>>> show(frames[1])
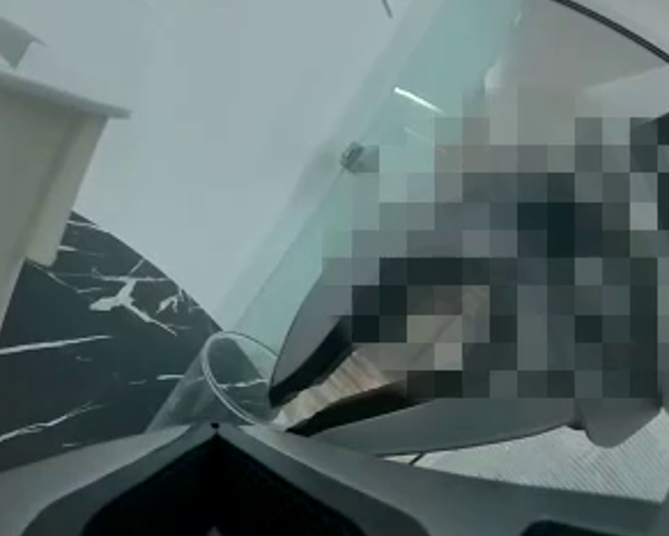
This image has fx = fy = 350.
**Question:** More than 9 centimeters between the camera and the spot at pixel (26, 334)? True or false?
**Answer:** True

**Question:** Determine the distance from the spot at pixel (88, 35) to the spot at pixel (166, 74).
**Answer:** 16 centimeters

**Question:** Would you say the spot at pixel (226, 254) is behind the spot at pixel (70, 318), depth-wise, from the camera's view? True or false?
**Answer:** True

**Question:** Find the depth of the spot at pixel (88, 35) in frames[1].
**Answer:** 34 centimeters

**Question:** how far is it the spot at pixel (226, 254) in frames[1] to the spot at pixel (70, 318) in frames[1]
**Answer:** 71 centimeters

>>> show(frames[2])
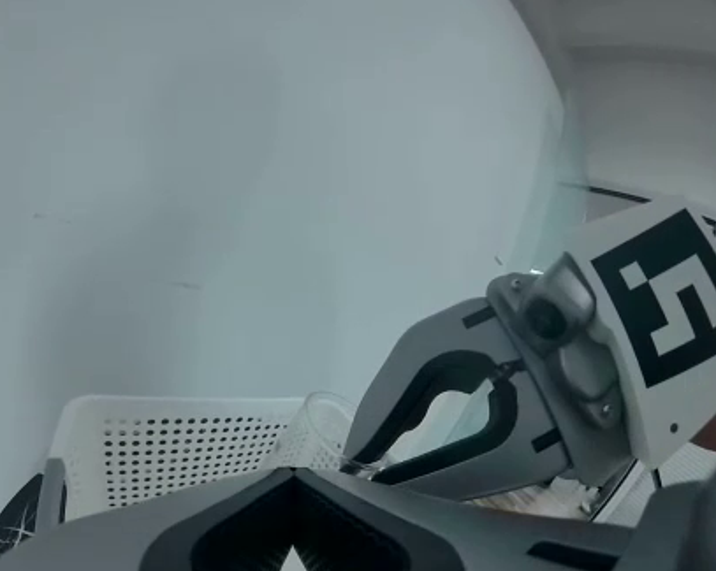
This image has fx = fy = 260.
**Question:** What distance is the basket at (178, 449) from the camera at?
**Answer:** 23 centimeters

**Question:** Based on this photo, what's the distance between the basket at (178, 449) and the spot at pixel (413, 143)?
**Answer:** 81 centimeters

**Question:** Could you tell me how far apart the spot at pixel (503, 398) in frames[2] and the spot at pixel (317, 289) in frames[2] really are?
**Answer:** 51 centimeters

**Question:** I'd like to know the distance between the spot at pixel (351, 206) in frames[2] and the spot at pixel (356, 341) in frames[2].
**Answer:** 35 centimeters

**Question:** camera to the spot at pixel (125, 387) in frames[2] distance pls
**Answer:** 37 centimeters

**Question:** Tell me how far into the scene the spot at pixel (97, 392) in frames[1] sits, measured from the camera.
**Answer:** 22 centimeters

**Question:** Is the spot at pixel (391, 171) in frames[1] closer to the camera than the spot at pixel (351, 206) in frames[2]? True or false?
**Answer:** False

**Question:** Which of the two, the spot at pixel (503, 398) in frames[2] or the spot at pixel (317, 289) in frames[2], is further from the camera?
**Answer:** The spot at pixel (317, 289) in frames[2]

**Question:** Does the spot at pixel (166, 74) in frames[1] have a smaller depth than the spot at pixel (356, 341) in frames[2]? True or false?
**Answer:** True

